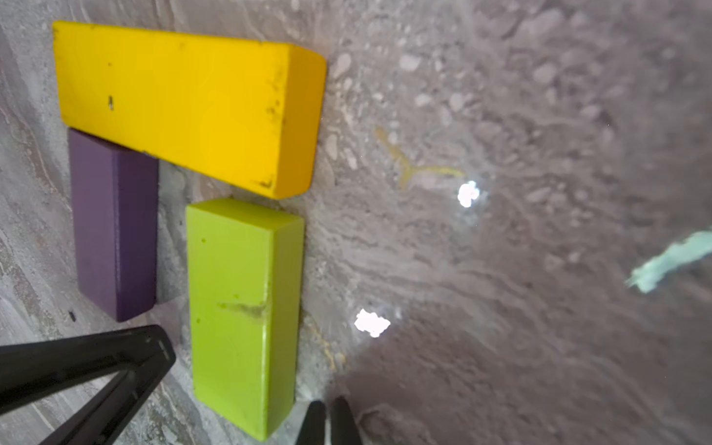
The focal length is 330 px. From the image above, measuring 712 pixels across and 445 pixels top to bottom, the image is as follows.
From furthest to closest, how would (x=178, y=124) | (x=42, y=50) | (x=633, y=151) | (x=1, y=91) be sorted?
1. (x=1, y=91)
2. (x=42, y=50)
3. (x=178, y=124)
4. (x=633, y=151)

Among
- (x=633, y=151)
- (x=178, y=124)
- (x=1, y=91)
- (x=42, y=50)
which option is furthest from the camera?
(x=1, y=91)

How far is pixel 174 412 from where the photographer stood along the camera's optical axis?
135 millimetres

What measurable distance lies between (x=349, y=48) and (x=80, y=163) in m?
0.10

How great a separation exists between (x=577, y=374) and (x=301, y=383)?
0.07 metres

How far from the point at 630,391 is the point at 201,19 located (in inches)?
4.99

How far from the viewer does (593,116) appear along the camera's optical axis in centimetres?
6.0

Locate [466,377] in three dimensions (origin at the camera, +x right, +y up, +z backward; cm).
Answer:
(2.5, -3.3, -7.8)

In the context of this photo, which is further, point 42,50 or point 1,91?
point 1,91

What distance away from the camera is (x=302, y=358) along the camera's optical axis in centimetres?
9.8

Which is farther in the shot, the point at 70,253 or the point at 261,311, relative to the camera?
the point at 70,253

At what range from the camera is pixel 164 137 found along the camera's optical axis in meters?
0.08

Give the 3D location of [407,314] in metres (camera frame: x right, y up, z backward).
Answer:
(0.012, -0.021, -0.081)

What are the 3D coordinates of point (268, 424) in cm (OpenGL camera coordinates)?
(-2.5, -5.3, -9.0)

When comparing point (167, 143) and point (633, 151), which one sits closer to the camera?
point (633, 151)

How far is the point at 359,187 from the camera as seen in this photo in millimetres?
80

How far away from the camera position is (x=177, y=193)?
106 mm

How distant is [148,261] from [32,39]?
0.10 m

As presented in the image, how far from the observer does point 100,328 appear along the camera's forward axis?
0.490 feet

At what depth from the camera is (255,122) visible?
69 millimetres

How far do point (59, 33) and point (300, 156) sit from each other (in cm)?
8.8

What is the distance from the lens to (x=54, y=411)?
20.1 centimetres

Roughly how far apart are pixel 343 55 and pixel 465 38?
25 millimetres
